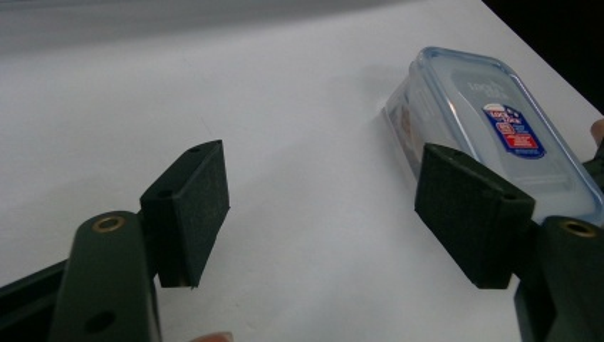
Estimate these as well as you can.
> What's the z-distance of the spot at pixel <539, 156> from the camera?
0.178 metres or so.
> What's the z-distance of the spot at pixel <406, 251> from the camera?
0.173 metres or so.
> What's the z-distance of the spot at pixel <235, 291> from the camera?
0.128 metres or so.
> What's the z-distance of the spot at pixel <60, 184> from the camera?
0.123 metres or so.
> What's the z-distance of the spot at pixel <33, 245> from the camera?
0.110 metres or so.
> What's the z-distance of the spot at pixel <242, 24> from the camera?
0.217 metres or so.
